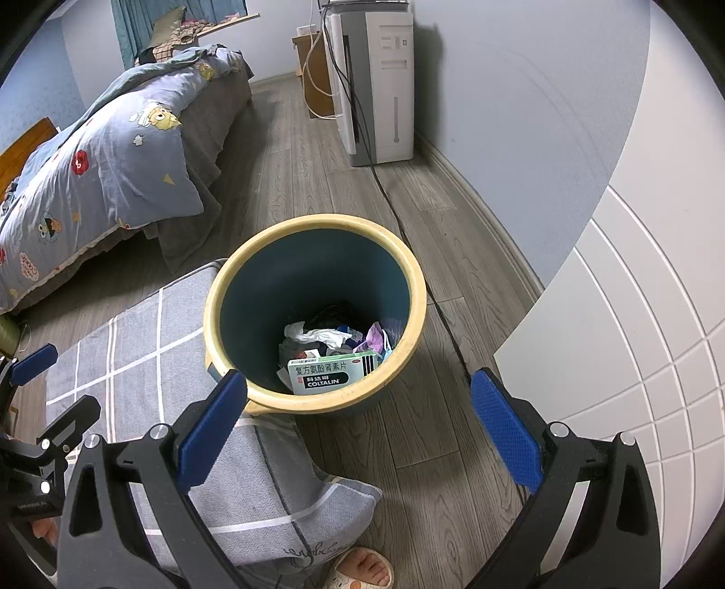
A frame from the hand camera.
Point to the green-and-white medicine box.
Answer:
(333,373)
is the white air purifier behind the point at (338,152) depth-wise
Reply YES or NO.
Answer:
NO
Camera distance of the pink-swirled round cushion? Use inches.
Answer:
not in view
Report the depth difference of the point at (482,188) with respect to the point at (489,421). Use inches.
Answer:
21.7
